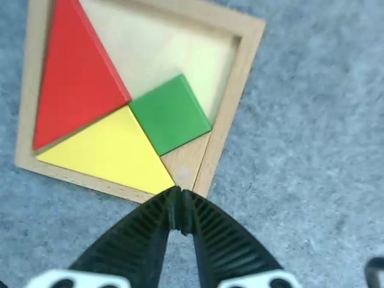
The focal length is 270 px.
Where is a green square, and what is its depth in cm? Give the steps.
Location: (170, 114)
Edge pixels: (155, 88), (185, 144)
Size in pixels = sqrt((185 - 155)^2 + (144 - 88)^2) = 64 px
True size: about 3.6 cm
Depth = focal length * true size / size in pixels = 270 * 3.6 / 64 = 15.2 cm
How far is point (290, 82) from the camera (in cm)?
15.4
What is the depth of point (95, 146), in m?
0.161
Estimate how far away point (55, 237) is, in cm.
18.9
